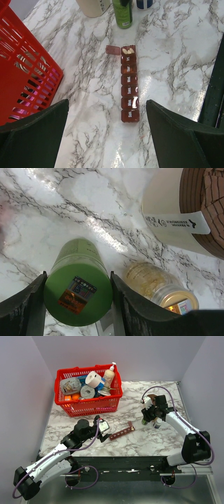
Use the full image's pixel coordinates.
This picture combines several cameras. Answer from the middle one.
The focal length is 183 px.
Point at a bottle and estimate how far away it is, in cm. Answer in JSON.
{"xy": [72, 264], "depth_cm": 12.2}
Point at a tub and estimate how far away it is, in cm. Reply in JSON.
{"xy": [169, 202], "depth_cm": 16.6}
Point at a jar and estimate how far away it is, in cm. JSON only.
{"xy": [151, 279], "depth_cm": 19.4}
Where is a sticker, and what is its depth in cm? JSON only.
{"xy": [78, 294], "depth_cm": 12.6}
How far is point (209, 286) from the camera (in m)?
0.265
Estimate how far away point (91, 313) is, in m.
0.130
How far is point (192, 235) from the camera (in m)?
0.154
